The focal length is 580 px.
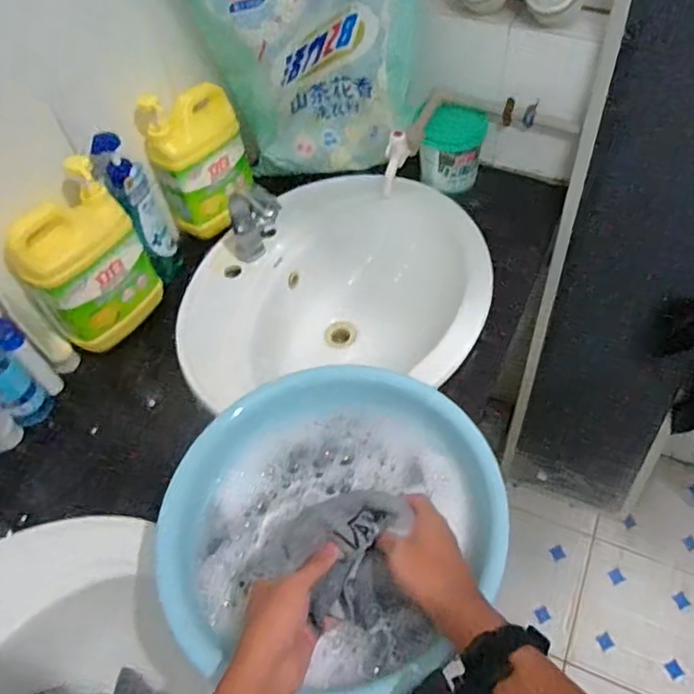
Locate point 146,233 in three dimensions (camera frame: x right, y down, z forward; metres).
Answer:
(-0.282, -0.167, 0.876)

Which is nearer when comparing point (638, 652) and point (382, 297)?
point (382, 297)

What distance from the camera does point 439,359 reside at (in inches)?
31.69

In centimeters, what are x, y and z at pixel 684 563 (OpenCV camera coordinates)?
(83.2, 52.9, 132.6)

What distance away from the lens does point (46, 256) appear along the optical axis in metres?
0.754

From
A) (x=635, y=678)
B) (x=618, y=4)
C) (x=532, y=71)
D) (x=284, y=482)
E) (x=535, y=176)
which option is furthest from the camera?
(x=635, y=678)

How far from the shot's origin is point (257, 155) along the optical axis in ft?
3.478

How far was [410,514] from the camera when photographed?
533mm

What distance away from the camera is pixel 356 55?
0.947m

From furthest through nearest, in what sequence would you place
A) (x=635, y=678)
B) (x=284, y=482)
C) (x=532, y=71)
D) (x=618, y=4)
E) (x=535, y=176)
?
(x=635, y=678)
(x=535, y=176)
(x=532, y=71)
(x=618, y=4)
(x=284, y=482)

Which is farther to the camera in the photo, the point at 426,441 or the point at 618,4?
the point at 618,4

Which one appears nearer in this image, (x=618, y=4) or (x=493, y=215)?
(x=618, y=4)

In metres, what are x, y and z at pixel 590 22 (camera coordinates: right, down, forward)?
(0.376, -0.498, 0.826)

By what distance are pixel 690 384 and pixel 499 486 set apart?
27.74 inches

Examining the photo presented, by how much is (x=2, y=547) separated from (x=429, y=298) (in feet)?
2.227

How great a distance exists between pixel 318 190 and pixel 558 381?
25.71 inches

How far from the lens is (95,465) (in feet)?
2.902

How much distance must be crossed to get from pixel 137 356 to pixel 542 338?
0.767m

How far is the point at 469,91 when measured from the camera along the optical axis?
94.2 cm

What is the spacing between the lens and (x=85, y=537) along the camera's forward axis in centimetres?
74.7

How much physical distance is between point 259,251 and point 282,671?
641mm

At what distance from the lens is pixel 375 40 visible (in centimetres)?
92.4

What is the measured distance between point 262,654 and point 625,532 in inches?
48.67
